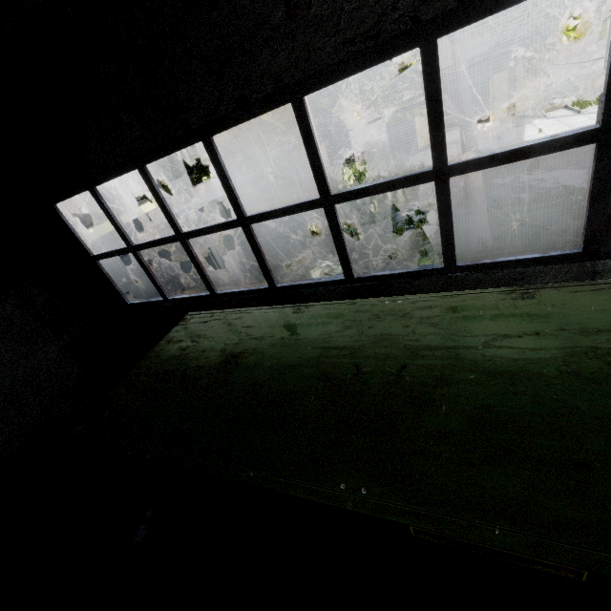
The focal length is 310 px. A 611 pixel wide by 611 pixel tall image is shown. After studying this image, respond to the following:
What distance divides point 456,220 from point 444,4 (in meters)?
9.49

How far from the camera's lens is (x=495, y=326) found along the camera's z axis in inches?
93.8

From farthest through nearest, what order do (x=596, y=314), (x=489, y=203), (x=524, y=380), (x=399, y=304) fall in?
(x=489, y=203)
(x=399, y=304)
(x=596, y=314)
(x=524, y=380)

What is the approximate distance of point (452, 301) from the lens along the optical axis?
9.16 ft

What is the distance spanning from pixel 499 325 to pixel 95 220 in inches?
3148

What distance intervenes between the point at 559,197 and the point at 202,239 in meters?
11.5

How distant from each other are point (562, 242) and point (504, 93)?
17283 mm

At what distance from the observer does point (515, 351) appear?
213cm

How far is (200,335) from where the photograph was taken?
3832mm

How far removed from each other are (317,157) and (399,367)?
255 cm

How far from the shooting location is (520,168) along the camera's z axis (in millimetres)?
13125

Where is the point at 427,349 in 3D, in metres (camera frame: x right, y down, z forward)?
(0.96, 0.35, 2.41)

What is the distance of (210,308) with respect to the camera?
5816mm

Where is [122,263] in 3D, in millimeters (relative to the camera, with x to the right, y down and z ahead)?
(-6938, -1612, 11594)

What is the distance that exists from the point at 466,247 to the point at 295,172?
945 cm

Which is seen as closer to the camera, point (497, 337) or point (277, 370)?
point (497, 337)

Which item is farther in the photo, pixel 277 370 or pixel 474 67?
pixel 474 67

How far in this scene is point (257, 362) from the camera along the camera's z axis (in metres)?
3.01

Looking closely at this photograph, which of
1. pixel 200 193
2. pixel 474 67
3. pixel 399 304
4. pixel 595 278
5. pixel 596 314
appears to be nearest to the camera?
pixel 596 314

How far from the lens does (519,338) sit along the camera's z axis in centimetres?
221

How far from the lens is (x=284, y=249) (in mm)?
14586

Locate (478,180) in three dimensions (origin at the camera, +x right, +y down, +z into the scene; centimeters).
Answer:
(466, -335, 821)

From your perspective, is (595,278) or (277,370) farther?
(595,278)
